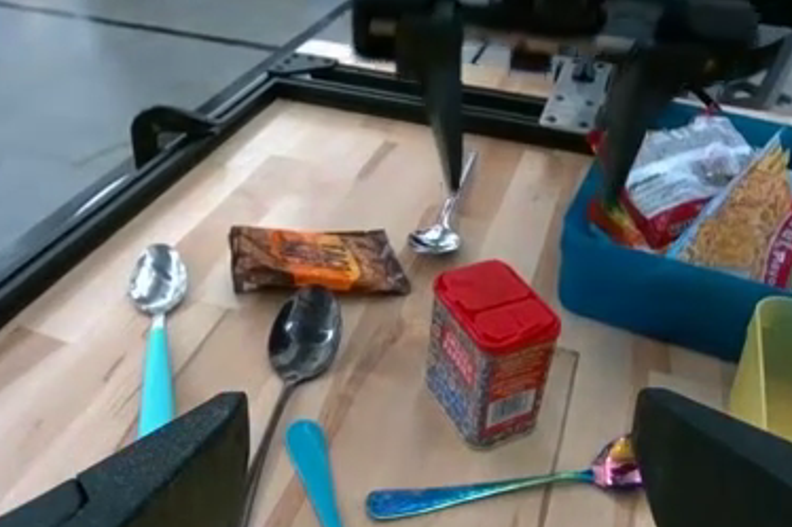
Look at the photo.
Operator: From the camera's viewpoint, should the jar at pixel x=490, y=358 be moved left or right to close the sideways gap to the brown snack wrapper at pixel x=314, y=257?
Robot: left
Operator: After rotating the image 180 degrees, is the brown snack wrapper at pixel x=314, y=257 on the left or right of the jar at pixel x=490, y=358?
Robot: right
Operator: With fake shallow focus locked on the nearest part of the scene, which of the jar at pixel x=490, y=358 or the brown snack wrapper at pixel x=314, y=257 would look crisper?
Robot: the jar
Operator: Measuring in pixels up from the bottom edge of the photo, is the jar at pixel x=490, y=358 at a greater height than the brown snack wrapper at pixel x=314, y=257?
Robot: no
